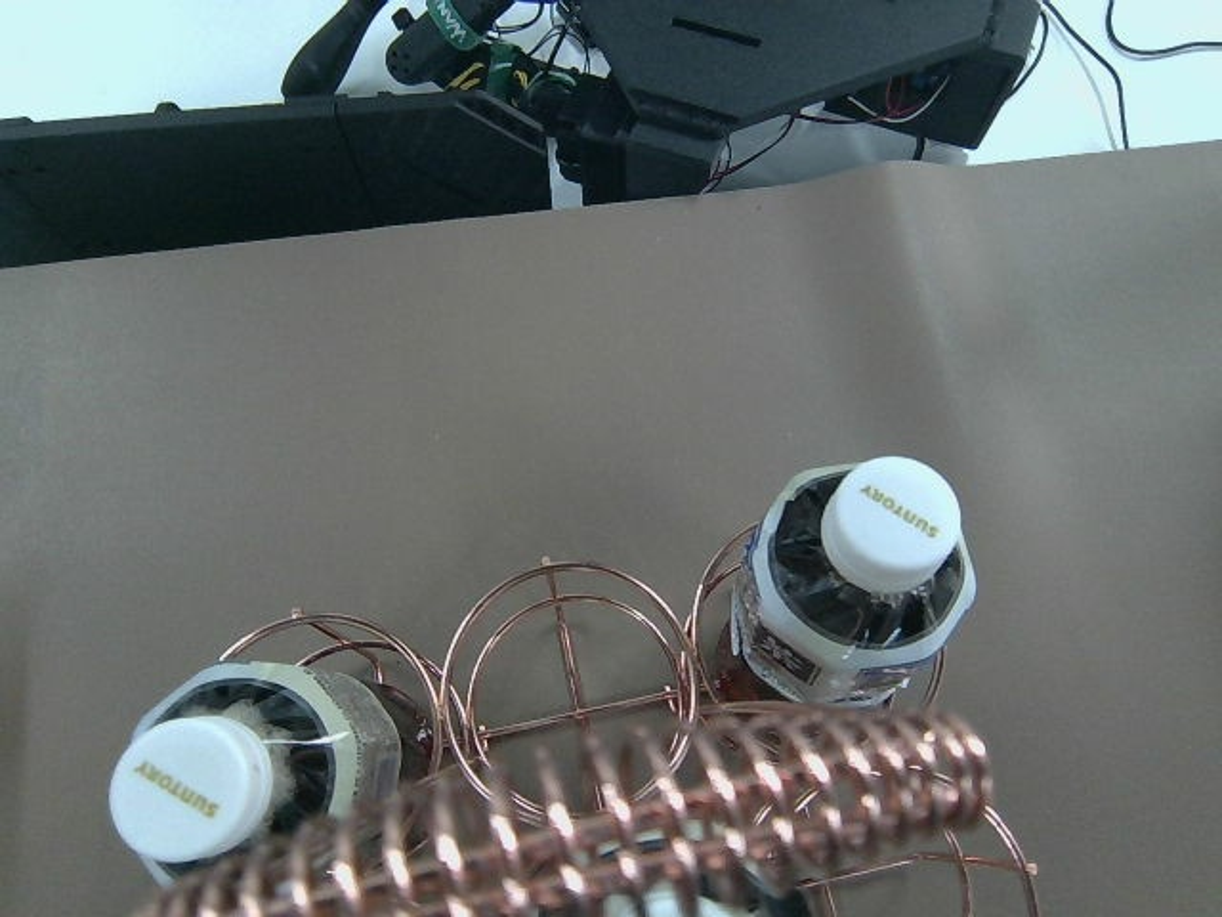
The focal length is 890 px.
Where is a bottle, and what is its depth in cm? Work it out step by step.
Pixel: (854, 587)
Edges: (740, 573), (975, 588)
Apparent size = sqrt((975 - 740)^2 + (588 - 573)^2) = 235 px
Real size: about 8.1 cm
Distance = focal length * real size / apparent size = 890 * 8.1 / 235 = 30.7 cm
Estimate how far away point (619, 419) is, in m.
0.530
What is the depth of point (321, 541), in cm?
50.2
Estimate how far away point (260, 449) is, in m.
0.523
